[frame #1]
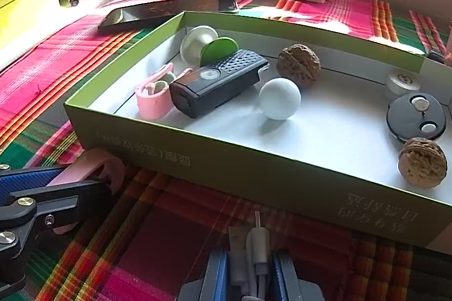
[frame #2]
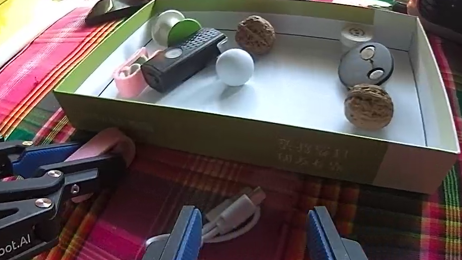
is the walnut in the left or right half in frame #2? Right
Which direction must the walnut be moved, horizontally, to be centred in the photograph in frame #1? Left
